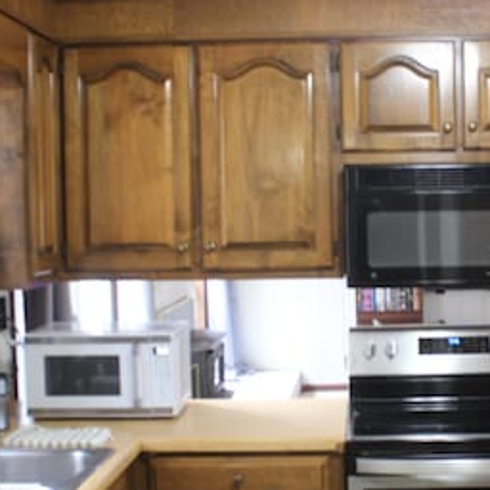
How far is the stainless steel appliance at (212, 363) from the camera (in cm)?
364.1
